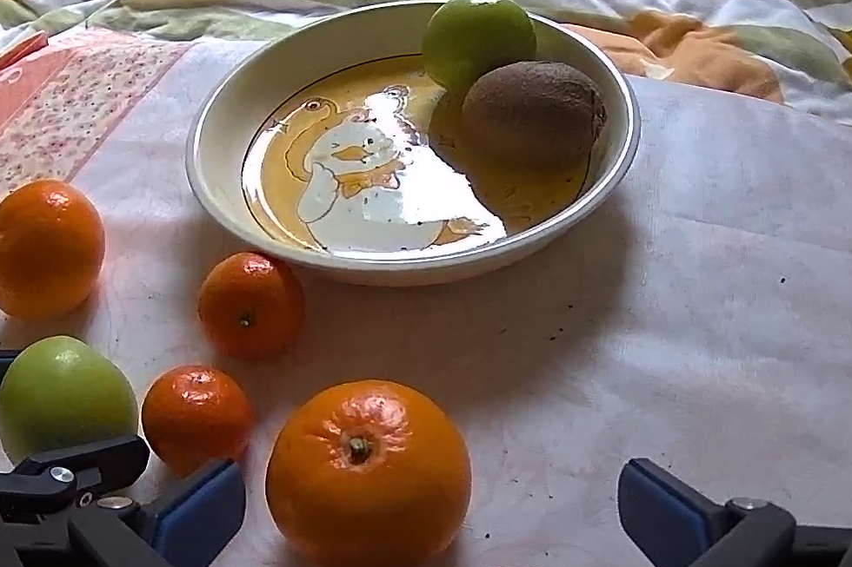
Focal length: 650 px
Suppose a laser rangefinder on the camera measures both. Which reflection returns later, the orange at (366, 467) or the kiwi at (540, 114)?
the kiwi
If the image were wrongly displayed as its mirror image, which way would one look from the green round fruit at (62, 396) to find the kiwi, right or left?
left
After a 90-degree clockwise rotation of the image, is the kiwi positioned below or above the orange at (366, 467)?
below
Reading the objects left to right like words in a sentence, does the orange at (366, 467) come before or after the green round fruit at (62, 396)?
after
